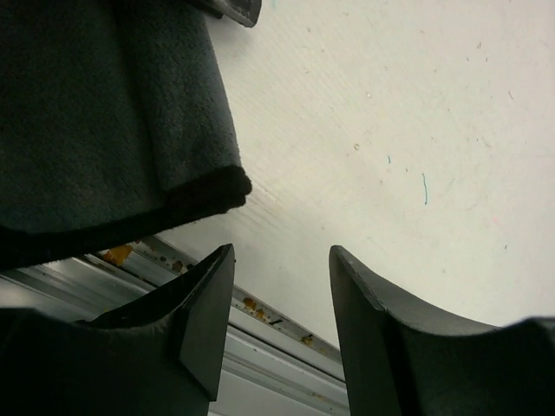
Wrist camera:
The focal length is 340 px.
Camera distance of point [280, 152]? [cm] 19.4
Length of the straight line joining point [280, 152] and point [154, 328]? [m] 0.145
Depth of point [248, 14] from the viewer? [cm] 15.3
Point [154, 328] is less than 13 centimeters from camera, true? Yep
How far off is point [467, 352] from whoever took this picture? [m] 0.045
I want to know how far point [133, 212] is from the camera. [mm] 140
